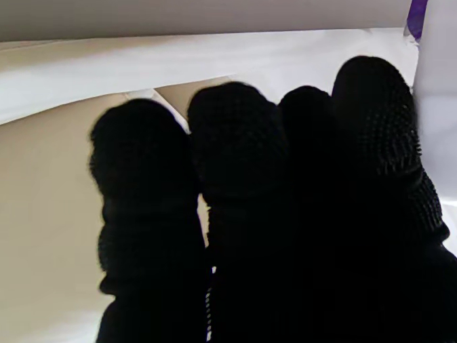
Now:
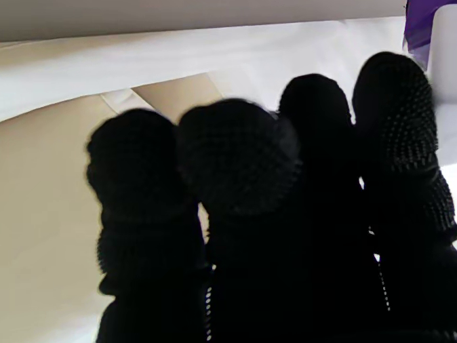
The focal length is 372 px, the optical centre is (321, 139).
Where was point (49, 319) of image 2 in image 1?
[57, 312]
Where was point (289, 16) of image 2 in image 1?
[313, 24]
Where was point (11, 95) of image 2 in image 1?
[39, 90]
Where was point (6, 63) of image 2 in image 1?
[36, 60]
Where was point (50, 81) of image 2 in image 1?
[76, 79]
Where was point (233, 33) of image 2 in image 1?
[256, 39]
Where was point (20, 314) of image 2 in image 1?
[29, 304]
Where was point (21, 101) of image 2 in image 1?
[47, 96]
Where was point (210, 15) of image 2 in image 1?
[234, 20]
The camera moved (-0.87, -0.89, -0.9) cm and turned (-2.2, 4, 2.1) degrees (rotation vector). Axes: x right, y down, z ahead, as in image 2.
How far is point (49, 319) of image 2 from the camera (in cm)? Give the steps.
In image 1: (57, 312)
Lens distortion: too large to triangulate
Estimated depth ≈ 29.1 cm
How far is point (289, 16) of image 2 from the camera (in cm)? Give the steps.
In image 1: (313, 24)
Lens distortion: small
Without the rotation = (313, 24) rotated by (2.2, -4, -2.1) degrees = (282, 8)
Disparity in y = 8 - 16 = -8 px, too small to triangulate
Estimated depth ≈ 56.0 cm
